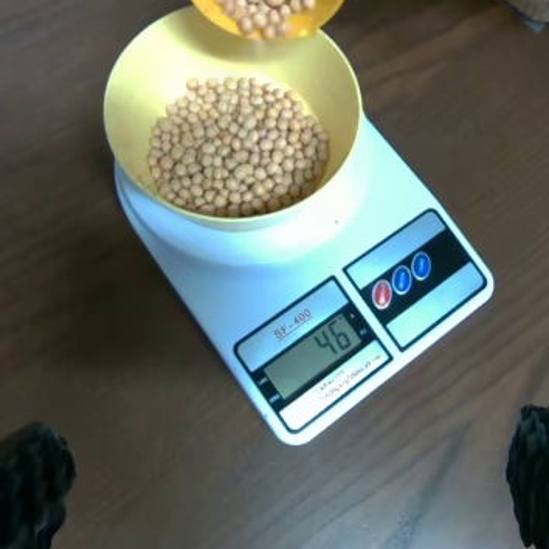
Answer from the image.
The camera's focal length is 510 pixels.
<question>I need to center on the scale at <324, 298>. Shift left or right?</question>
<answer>right</answer>
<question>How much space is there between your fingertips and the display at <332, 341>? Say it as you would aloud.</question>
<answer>seventeen centimetres</answer>
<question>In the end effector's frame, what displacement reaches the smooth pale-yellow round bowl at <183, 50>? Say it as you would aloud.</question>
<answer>left five centimetres, then up six centimetres, then forward twenty-one centimetres</answer>
